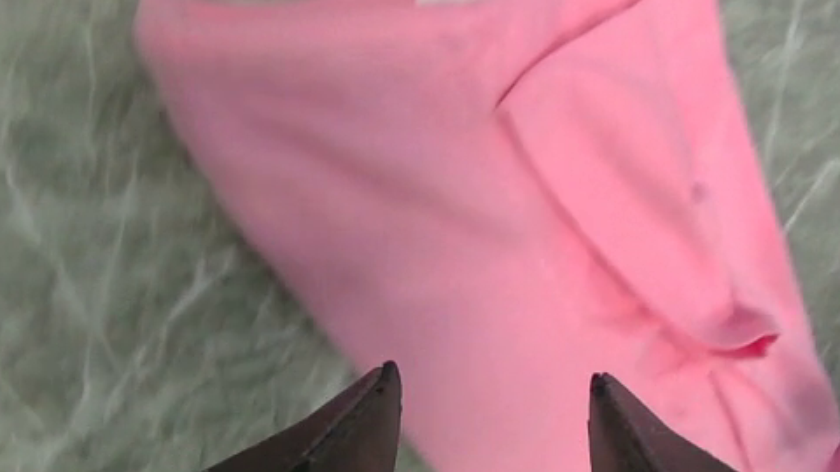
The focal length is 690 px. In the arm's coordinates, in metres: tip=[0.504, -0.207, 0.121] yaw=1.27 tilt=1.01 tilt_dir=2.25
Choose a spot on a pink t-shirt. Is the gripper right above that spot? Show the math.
Pink t-shirt: pixel (541, 231)
Where the gripper would land: (307, 335)
Gap right in the picture: about 0.094 m
Gap up in the picture: about 0.034 m
Picture right, in the arm's axes = (cos(yaw), sin(yaw)) = (cos(1.27), sin(1.27)) = (0.296, 0.955)
Picture up, in the arm's axes = (-sin(yaw), cos(yaw)) = (-0.955, 0.296)
Move = gap right * picture right + gap up * picture up = 0.094 * (0.296, 0.955) + 0.034 * (-0.955, 0.296) = (-0.005, 0.100) m
Target = tip + move = (0.504, -0.207) + (-0.005, 0.100) = (0.499, -0.107) m
Length of the move = sqrt((-0.005)^2 + 0.100^2) = 0.100 m
Lined up (within 0.02 m)? 0.100 >= 0.02, so no
